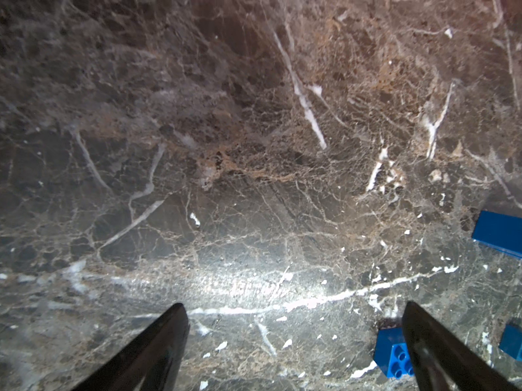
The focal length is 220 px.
Find the offset of the small brick at pixel (390, 352) from the fingertip point, expressed in the gripper frame. (in mm)
Answer: right by 89, down by 129, forward by 55
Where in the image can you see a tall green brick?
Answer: No tall green brick in this image.
